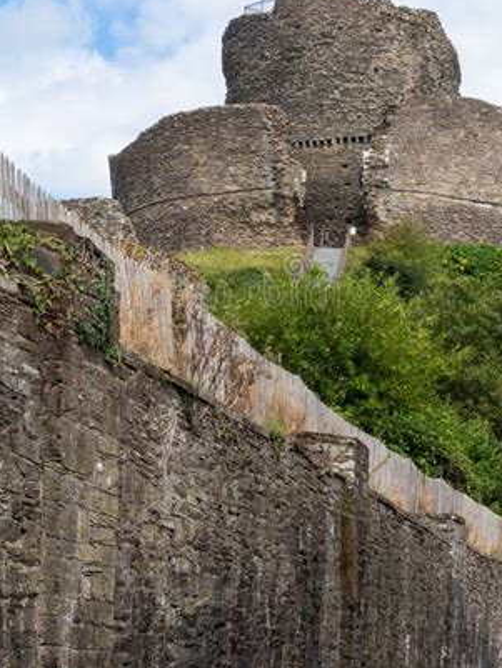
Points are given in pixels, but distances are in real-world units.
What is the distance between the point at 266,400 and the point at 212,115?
59.2m

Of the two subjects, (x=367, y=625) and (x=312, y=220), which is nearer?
(x=367, y=625)

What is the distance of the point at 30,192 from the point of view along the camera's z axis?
10.3 m

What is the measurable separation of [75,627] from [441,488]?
14758 millimetres

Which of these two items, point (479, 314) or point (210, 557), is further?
point (479, 314)

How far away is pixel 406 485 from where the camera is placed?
21522 millimetres

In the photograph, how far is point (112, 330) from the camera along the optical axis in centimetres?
997

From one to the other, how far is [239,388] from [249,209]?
190 ft

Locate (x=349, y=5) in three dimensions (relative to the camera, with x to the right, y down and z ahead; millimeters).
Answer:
(4247, -14171, 76525)

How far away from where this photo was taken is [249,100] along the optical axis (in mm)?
78040

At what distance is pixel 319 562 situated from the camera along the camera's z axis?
15237 millimetres

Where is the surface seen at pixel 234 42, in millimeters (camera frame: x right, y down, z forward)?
(-739, -12966, 78826)

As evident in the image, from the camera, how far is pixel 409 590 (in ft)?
63.6

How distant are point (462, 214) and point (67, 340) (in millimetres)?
65782

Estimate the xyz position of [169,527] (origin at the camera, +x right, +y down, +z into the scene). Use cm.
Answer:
(-51, 121, 1117)

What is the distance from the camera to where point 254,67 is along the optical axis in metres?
77.8

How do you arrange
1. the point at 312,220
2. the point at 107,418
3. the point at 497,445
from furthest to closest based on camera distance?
the point at 312,220, the point at 497,445, the point at 107,418

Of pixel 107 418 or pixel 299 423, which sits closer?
pixel 107 418

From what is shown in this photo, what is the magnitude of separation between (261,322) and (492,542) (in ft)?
20.3

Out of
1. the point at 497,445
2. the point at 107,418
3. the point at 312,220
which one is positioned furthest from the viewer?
the point at 312,220

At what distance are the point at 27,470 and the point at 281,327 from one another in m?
22.9

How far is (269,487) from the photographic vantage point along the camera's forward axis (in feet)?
44.6

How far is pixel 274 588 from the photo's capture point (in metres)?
13.7
